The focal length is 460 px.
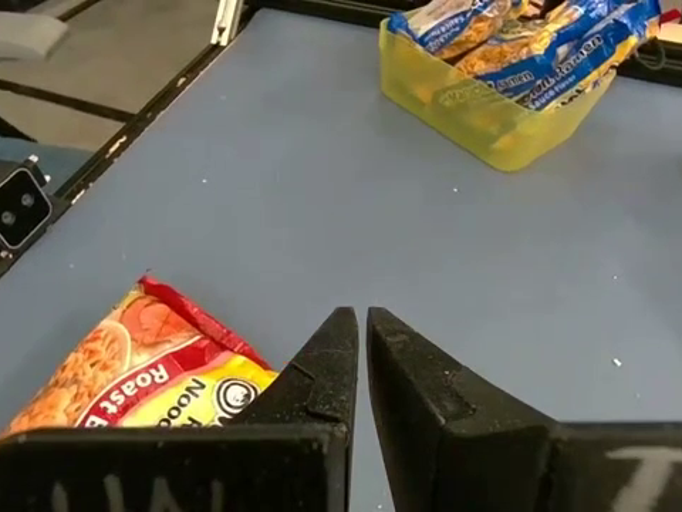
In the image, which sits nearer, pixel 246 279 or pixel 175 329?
pixel 175 329

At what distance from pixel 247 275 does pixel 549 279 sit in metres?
0.21

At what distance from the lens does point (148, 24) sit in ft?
7.06

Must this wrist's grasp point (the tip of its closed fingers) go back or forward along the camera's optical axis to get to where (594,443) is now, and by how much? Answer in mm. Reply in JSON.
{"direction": "back", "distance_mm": 72}

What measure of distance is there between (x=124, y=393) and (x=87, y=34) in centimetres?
236.2

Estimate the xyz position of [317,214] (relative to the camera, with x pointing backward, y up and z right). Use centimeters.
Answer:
(-35.6, 3.2, -1.8)

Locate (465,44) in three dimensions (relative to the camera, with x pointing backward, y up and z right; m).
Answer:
(-0.388, 0.174, 0.102)

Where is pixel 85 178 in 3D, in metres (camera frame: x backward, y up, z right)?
(-0.360, 0.061, -0.201)

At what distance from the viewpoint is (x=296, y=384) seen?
7.0cm

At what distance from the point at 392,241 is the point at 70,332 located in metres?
0.22

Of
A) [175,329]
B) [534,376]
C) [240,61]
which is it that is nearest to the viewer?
[175,329]

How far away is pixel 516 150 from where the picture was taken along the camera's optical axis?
1.269 ft

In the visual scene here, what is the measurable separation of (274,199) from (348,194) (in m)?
0.06

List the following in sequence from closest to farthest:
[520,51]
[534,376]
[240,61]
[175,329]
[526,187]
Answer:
[175,329] < [534,376] < [520,51] < [526,187] < [240,61]

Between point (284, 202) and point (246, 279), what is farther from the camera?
point (284, 202)

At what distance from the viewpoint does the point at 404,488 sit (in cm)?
7.7

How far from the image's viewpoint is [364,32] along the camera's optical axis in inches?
22.24

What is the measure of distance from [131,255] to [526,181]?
0.32 metres

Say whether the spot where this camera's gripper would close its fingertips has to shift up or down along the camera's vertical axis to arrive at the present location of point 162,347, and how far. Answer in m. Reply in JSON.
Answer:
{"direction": "down", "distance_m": 0.028}

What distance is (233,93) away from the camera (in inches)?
17.90

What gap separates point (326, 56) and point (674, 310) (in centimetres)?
40.4

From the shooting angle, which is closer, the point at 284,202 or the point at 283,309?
the point at 283,309

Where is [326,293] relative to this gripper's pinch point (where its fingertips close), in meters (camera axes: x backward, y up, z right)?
(-0.199, -0.006, -0.017)

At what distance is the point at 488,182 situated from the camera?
1.299ft

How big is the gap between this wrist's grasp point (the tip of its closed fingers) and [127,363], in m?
0.17

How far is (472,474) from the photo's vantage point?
0.05 m

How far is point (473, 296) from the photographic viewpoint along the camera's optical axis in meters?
0.32
